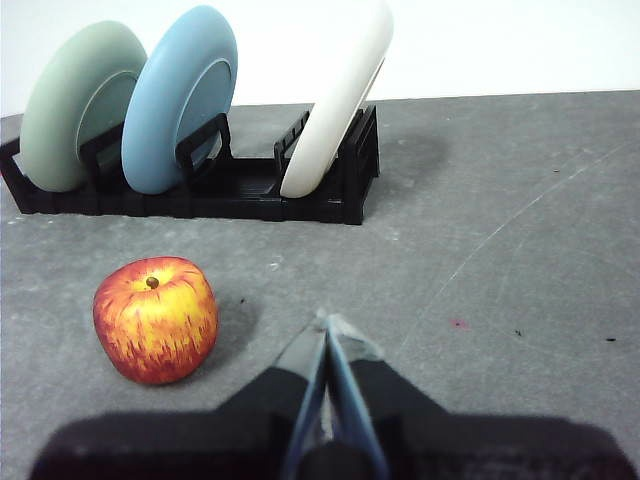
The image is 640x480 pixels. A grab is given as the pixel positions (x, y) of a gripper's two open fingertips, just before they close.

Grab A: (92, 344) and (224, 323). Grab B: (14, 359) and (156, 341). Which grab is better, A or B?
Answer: A

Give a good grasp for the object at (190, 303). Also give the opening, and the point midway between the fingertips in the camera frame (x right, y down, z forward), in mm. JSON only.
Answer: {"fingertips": [[83, 353], [228, 292]], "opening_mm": 90, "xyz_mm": [-104, 52, 281]}

